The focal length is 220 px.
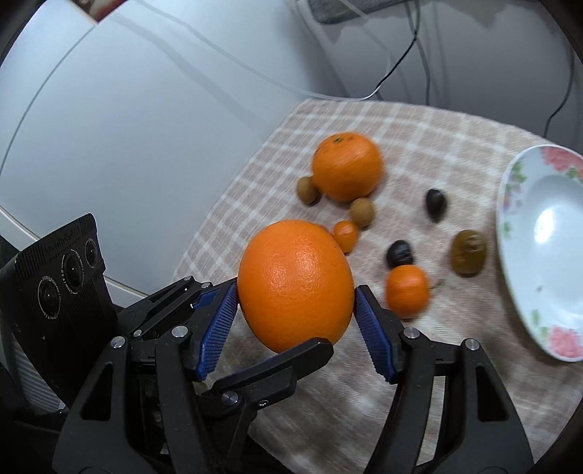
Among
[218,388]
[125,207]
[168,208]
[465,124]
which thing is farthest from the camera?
[168,208]

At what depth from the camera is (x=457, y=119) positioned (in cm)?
19.1

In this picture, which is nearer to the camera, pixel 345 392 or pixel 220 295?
pixel 220 295

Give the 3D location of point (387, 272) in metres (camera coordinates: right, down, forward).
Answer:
(0.078, 0.035, 0.171)

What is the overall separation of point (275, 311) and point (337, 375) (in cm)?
10.5

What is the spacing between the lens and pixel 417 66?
0.930 feet

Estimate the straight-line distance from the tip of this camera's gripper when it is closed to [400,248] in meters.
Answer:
0.09

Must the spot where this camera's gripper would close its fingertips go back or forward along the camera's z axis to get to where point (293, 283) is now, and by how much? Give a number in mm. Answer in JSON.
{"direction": "back", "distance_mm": 35}

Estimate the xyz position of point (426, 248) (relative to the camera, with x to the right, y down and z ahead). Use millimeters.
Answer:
(110, 15, 161)

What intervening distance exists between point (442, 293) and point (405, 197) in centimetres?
9.6

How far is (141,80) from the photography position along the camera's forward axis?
8.52 inches

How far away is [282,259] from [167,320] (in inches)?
3.52

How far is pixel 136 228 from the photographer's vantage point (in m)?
0.30

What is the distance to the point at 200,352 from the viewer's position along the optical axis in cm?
6.5

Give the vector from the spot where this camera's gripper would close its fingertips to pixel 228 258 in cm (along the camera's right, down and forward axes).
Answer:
(-8.4, 0.0, 15.1)

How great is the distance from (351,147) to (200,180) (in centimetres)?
25.9

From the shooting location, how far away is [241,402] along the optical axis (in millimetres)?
62

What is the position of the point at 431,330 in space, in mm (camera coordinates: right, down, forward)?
(100, 73, 129)

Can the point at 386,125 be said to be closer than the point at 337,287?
No

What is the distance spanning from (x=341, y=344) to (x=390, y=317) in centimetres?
9.0

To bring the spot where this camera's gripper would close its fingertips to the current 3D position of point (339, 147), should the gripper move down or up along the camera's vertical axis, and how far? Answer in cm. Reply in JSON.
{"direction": "up", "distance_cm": 11.3}

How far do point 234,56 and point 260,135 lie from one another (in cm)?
16.0

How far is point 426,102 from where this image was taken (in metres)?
0.34

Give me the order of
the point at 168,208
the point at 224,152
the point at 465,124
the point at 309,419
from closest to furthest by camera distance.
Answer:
the point at 309,419 < the point at 465,124 < the point at 168,208 < the point at 224,152

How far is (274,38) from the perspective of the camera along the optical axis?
1.030 feet

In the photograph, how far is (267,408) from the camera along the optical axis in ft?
0.52

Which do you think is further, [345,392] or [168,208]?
[168,208]
